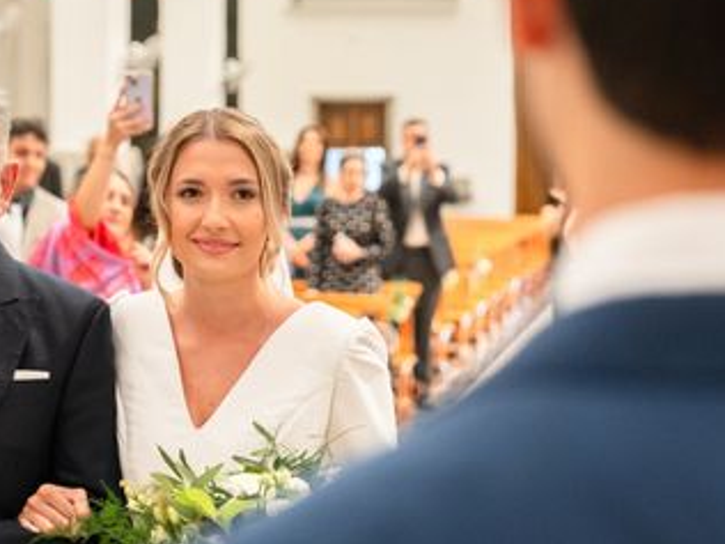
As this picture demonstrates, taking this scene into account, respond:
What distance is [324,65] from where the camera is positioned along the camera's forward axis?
1273 inches

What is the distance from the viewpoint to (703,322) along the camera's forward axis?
89 centimetres

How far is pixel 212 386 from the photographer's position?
150 inches

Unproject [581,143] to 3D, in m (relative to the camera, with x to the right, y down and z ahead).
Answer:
(0.10, -0.06, 0.93)

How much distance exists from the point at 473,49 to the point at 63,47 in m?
17.1

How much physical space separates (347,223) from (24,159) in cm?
375

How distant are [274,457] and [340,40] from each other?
95.5 ft

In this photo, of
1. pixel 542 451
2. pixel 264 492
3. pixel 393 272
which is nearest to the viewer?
pixel 542 451

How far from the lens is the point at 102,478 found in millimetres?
3460

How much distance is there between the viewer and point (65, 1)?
16.1 metres

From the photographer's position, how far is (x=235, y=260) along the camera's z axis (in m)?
3.93

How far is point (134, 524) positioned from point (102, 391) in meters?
0.34

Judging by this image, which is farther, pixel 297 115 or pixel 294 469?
pixel 297 115

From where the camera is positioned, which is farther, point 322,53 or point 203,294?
point 322,53

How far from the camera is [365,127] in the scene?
3289 cm

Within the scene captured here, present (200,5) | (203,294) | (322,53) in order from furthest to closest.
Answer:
1. (322,53)
2. (200,5)
3. (203,294)

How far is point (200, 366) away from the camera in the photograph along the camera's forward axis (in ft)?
12.6

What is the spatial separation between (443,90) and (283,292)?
93.9 ft

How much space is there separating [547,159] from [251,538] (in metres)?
0.26

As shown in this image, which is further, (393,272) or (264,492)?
(393,272)

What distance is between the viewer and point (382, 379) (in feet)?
12.8

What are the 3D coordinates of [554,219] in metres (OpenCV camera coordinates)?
(0.33, -0.09, 3.63)

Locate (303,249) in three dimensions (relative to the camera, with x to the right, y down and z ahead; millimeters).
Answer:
(-352, -138, 12583)
